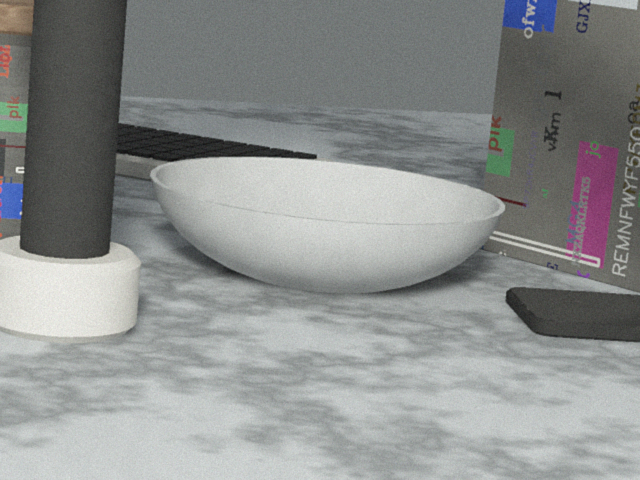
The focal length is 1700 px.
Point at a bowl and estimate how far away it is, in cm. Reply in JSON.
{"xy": [321, 241], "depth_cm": 81.7}
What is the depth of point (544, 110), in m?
0.981
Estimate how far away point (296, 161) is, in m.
0.992
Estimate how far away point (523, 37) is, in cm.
98.8
